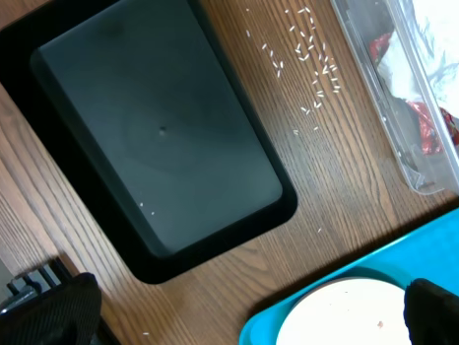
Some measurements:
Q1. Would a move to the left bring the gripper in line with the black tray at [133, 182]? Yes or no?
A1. Yes.

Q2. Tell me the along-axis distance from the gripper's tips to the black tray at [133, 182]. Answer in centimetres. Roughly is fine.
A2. 23

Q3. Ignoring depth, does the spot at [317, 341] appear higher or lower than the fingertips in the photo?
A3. Lower.

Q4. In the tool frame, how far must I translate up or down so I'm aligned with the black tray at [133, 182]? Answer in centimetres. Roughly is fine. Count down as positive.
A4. 8

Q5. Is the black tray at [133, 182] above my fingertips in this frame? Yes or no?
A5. Yes.

